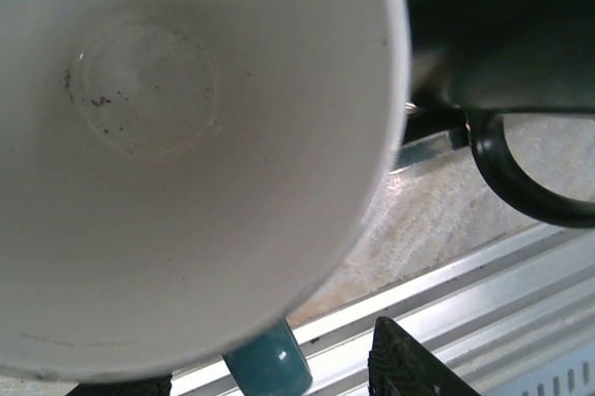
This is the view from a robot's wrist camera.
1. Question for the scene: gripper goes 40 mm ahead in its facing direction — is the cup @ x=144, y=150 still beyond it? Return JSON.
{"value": true}
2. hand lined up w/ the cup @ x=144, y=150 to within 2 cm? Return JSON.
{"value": false}
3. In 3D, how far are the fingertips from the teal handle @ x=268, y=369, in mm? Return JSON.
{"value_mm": 11}
